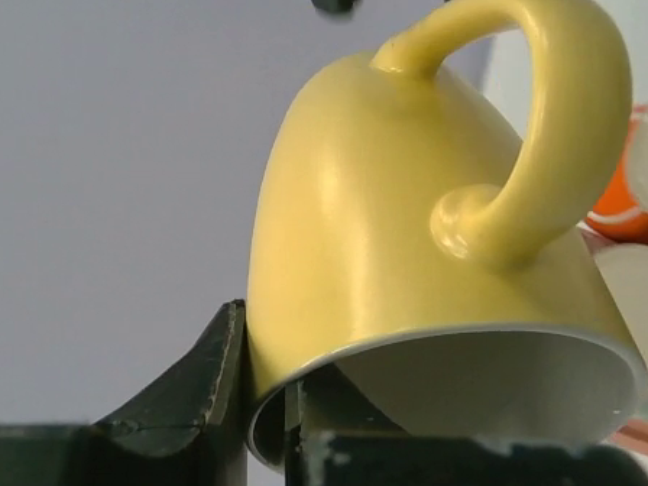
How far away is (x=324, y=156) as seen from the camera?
0.388 feet

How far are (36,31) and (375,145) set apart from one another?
53.8 cm

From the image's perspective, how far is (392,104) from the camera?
0.12 meters

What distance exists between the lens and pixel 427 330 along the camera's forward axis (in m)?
0.09

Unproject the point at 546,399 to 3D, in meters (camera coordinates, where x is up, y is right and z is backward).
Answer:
(-0.038, 0.054, -0.141)

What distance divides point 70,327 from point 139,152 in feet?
0.62

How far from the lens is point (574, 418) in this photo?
135 mm

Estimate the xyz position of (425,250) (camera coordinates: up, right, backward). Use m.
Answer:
(-0.001, 0.017, -0.097)

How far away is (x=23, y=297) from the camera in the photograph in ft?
1.73

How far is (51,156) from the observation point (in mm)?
537

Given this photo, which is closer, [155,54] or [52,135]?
[52,135]

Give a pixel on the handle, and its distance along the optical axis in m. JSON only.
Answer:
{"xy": [553, 94], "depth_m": 0.076}

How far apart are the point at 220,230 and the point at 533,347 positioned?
0.49 metres

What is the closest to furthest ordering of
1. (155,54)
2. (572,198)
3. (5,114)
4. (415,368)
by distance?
(572,198) < (415,368) < (5,114) < (155,54)

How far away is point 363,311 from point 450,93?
6.2 cm

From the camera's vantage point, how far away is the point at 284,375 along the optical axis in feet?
0.32

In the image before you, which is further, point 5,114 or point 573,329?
point 5,114

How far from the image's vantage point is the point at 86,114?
55.1 cm
